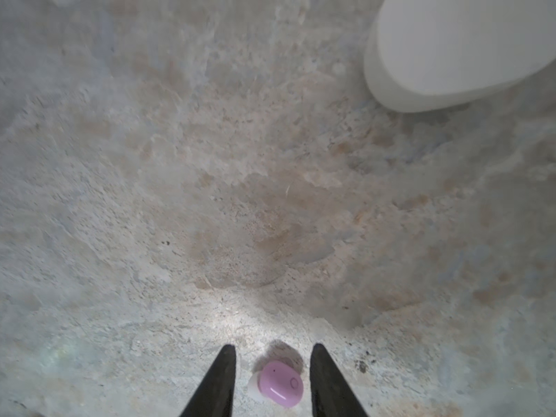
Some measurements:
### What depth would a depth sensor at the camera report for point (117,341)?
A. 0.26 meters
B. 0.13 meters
B

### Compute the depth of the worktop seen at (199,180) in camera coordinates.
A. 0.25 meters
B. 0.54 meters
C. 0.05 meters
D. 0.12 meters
D

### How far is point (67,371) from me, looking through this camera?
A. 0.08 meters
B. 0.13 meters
B

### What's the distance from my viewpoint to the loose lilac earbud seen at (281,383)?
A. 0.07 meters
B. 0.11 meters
B

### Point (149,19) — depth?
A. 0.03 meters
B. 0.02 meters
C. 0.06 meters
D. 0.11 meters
D

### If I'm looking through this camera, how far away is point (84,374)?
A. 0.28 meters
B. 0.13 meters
B

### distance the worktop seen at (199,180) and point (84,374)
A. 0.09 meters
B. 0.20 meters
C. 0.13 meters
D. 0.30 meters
C

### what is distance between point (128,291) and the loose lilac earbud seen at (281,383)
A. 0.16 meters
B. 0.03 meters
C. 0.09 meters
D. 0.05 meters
C

